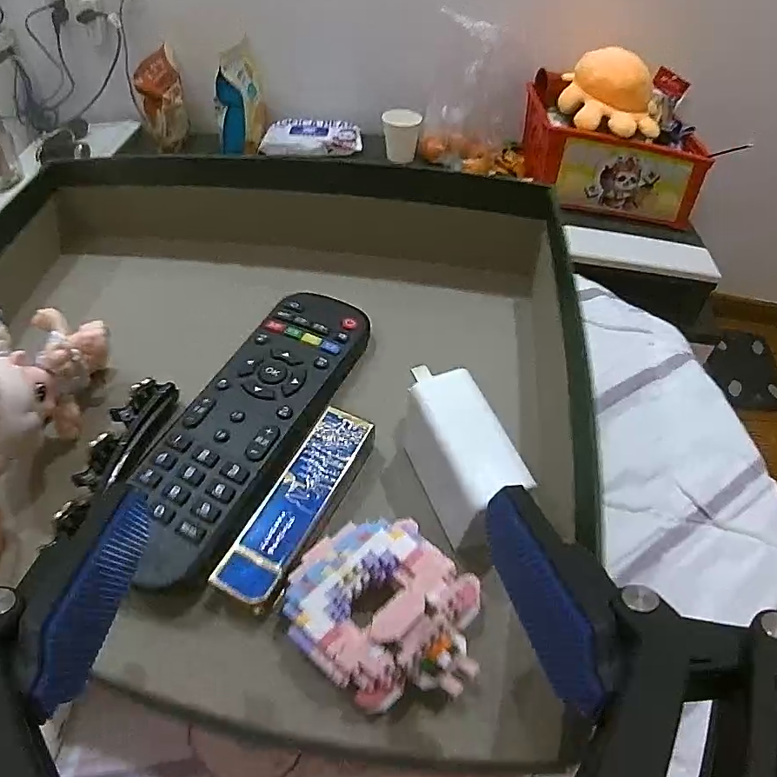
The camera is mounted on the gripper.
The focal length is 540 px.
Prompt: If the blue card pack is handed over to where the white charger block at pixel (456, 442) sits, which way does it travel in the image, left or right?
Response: right

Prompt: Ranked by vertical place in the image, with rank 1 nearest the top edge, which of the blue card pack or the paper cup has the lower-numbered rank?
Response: the paper cup

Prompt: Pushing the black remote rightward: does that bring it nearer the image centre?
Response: yes

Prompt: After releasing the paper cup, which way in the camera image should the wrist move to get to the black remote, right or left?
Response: left

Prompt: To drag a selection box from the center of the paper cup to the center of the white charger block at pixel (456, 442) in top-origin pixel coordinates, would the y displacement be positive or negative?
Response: positive

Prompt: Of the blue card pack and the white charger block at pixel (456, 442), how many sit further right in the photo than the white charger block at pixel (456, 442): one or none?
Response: none

